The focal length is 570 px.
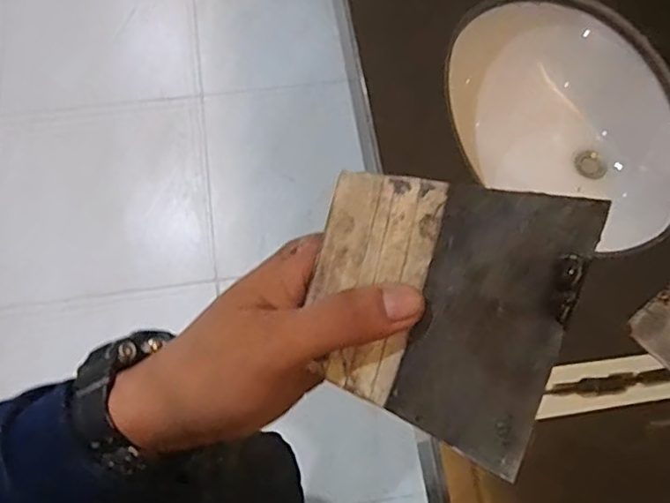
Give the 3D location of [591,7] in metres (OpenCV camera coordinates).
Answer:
(0.393, -0.373, 0.878)

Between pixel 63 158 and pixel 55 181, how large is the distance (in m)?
0.08

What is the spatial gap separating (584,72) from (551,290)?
2.736 ft

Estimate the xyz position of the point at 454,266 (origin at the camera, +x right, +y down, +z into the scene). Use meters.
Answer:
(0.047, 0.006, 0.225)

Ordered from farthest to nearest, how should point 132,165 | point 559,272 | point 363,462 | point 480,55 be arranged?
point 132,165, point 363,462, point 480,55, point 559,272

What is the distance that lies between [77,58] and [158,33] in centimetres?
27.4

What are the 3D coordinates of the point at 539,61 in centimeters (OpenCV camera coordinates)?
(33.2, -30.9, 93.5)

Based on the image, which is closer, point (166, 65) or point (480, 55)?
point (480, 55)

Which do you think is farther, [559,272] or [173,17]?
[173,17]

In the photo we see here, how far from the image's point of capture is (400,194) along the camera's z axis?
225mm

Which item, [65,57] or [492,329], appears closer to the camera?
[492,329]

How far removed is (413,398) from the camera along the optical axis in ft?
0.76

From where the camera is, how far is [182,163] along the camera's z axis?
172.9 cm

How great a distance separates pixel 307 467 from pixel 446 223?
126.7 centimetres

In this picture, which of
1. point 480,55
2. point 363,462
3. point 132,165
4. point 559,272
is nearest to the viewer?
point 559,272

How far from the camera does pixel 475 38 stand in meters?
0.90

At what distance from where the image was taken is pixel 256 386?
0.22 m

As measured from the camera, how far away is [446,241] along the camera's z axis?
0.738 feet

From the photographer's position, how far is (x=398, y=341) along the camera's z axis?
232mm

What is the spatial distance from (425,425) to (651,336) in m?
0.09

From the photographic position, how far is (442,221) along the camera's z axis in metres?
0.22

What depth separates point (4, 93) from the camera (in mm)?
1835

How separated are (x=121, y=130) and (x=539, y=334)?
176.3 centimetres
